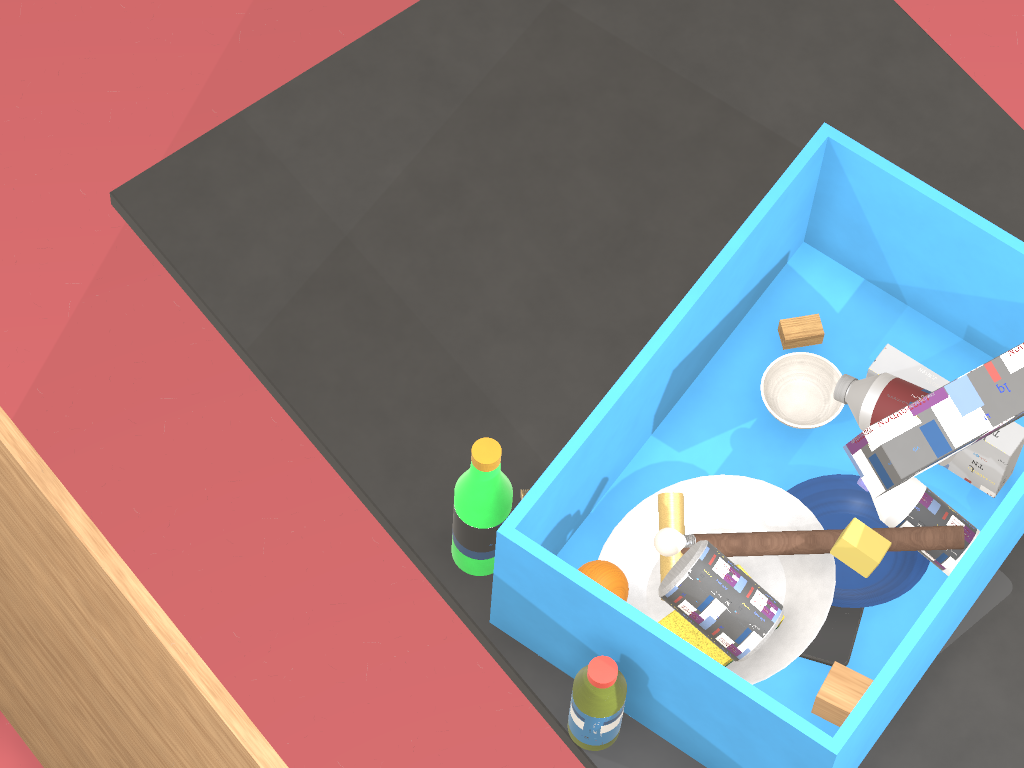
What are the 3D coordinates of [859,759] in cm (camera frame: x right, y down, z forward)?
(35.4, 38.3, 326.0)

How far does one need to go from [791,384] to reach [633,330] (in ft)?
0.60

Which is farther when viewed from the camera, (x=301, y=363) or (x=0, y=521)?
(x=301, y=363)

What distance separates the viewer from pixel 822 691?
3275 mm

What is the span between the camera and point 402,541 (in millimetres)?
3397

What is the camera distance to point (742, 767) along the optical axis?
10.576 feet

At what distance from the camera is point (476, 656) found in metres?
4.02

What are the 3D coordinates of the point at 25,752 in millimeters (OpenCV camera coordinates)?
(-599, 454, 3936)

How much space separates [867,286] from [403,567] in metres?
0.82

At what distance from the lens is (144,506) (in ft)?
13.46

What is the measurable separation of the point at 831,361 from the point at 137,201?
0.79m

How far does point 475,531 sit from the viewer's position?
328.2 centimetres

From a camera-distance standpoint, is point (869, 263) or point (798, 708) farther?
point (869, 263)

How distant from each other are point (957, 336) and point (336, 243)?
696 millimetres

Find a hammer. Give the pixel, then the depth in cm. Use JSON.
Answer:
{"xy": [797, 538], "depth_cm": 329.3}

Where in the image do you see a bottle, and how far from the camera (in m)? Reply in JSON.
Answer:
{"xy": [597, 704], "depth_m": 3.190}

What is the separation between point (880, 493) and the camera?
3.23 meters

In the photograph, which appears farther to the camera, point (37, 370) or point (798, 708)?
point (37, 370)

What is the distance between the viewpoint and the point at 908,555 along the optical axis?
3.37 meters
